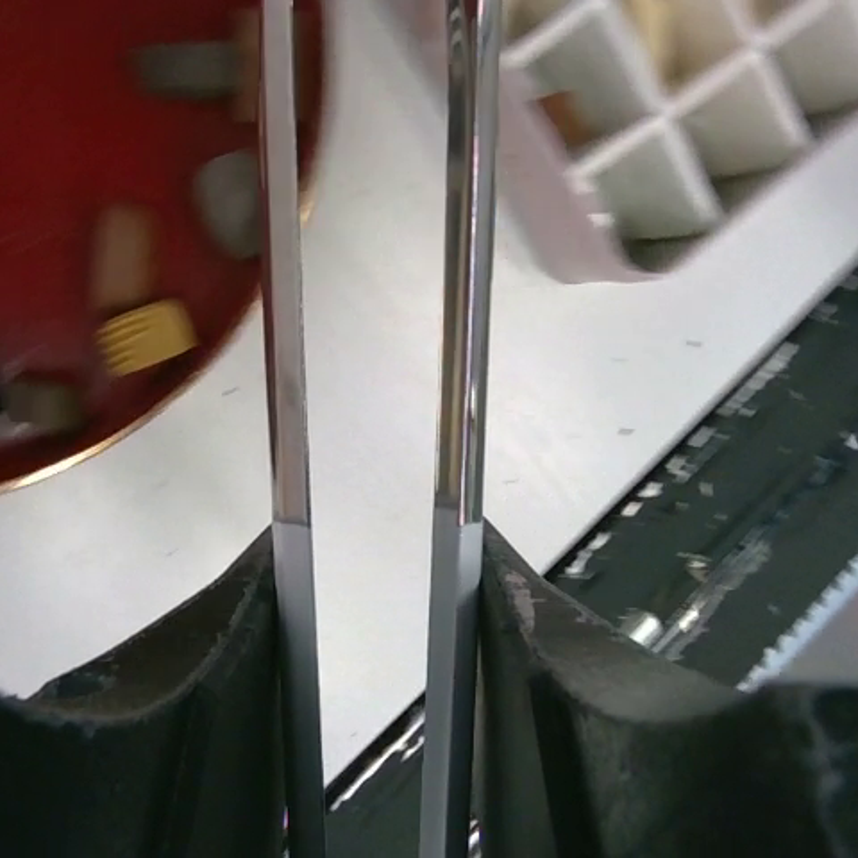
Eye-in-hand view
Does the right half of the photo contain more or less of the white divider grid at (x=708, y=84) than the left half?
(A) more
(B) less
(A)
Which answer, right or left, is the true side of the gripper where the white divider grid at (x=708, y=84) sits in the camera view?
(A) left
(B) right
(B)
